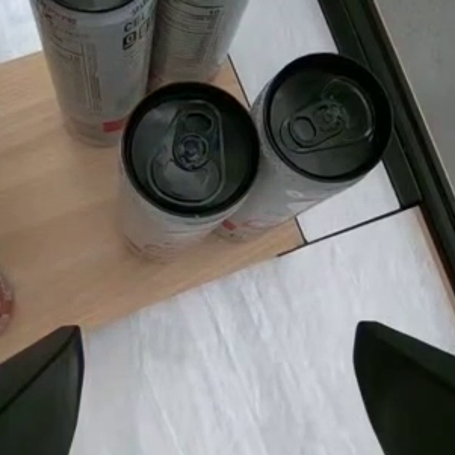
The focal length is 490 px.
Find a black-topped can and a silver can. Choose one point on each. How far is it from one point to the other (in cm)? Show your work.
Black-topped can: pixel (191, 141), depth: about 18.7 cm
Silver can: pixel (95, 30), depth: about 20.5 cm
Gap in the image plane: about 6.5 cm
Depth gap = 20.5 - 18.7 = 1.8 cm
Distance = sqrt(gap in the image plane^2 + depth gap^2) = sqrt(6.5^2 + 1.8^2) = 6.7 cm
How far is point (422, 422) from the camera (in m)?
0.083
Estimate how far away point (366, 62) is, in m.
0.405
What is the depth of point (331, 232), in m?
0.399
